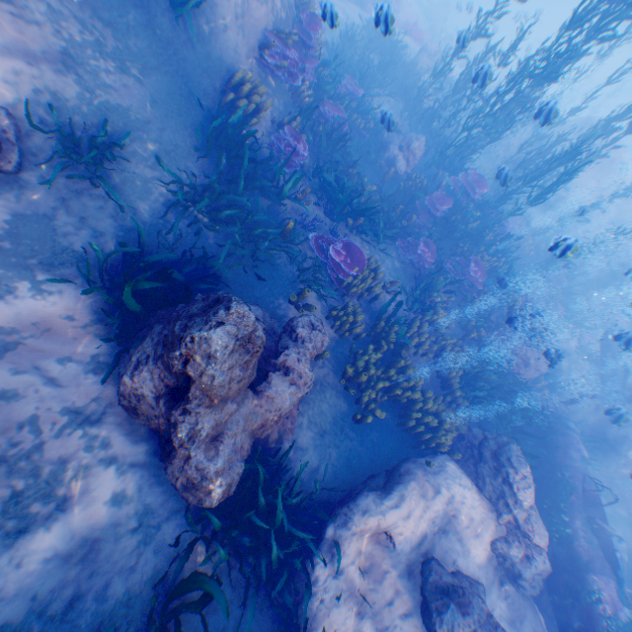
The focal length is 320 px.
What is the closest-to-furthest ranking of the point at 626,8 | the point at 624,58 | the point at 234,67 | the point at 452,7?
the point at 234,67 → the point at 626,8 → the point at 452,7 → the point at 624,58

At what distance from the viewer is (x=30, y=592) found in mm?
3100

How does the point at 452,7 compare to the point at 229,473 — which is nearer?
the point at 229,473

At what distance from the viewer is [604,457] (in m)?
11.8

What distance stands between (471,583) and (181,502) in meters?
5.31

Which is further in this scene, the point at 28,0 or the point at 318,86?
the point at 318,86

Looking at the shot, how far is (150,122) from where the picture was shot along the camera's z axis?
633 centimetres

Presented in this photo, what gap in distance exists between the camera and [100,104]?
570 centimetres

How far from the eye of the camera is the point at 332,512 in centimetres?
545

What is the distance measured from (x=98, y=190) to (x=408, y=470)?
25.3 ft

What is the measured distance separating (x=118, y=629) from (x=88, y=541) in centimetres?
96

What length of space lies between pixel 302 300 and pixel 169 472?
443 cm

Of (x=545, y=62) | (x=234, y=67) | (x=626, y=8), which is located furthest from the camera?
(x=545, y=62)

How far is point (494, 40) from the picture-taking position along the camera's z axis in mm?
39125

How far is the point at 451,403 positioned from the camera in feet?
27.9

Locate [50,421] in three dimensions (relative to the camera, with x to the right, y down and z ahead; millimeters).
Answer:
(-3256, 1292, 3881)

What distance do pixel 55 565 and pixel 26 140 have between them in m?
5.95

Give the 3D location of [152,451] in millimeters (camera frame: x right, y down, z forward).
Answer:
(-2295, 1907, 4438)

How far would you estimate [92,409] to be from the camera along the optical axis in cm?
423

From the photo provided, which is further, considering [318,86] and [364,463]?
[318,86]

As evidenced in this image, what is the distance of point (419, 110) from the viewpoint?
15.3 metres

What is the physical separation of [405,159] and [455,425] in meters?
10.00

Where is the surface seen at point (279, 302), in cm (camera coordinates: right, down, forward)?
(-81, -30, 706)
